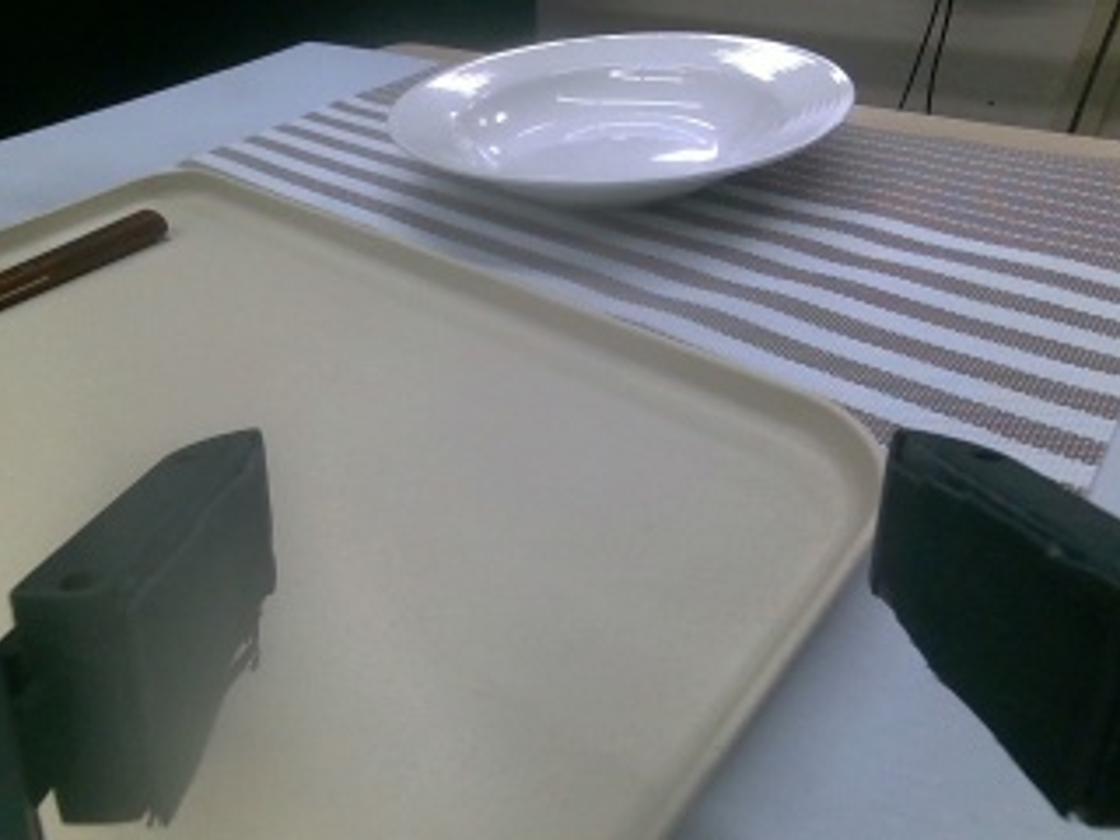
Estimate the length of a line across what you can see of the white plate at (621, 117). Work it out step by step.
True size ≈ 19.4 cm
Edges: (393, 133), (848, 106)
Apparent size = √((848 - 393)² + (133 - 106)²) = 456 px
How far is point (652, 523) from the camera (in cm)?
18.8
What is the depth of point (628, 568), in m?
0.178
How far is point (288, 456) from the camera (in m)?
0.222
